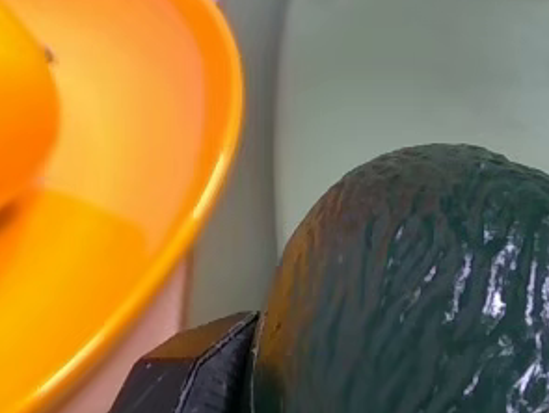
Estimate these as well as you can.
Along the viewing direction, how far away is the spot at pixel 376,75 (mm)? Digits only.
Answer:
185
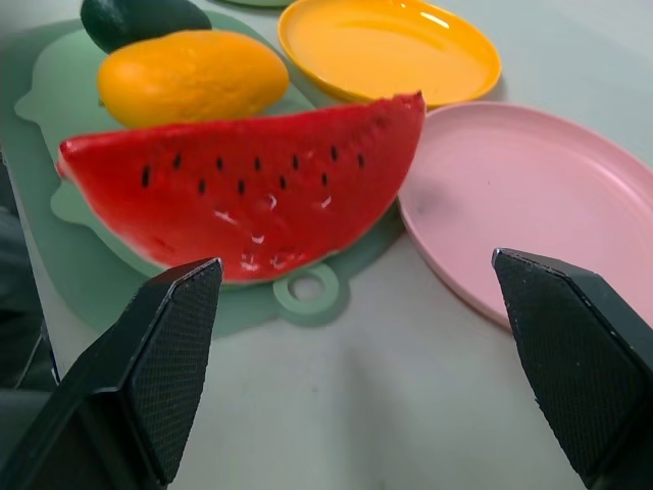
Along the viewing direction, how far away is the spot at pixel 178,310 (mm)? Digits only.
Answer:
73
